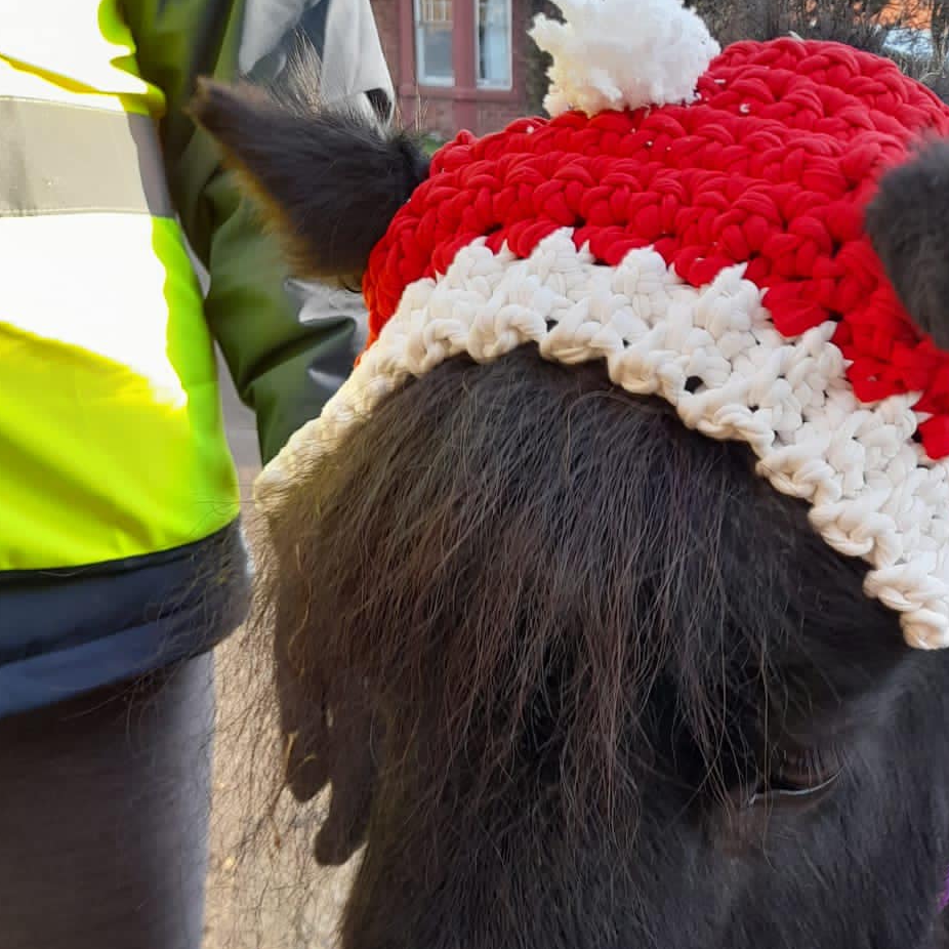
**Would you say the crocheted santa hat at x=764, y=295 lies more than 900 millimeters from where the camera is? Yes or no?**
no

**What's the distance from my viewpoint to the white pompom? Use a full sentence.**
By my estimate, the white pompom is 456 millimeters from the camera.

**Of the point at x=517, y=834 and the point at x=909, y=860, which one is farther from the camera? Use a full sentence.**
Between the point at x=909, y=860 and the point at x=517, y=834, the greater distance from the camera belongs to the point at x=909, y=860.

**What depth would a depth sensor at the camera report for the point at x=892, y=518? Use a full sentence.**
The z-distance from the camera to the point at x=892, y=518 is 432 millimeters.

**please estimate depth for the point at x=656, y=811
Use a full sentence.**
The z-distance from the camera to the point at x=656, y=811 is 449 millimeters.

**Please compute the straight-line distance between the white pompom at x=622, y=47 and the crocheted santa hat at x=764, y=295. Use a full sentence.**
Taking depth into account, the white pompom at x=622, y=47 and the crocheted santa hat at x=764, y=295 are 87 millimeters apart.

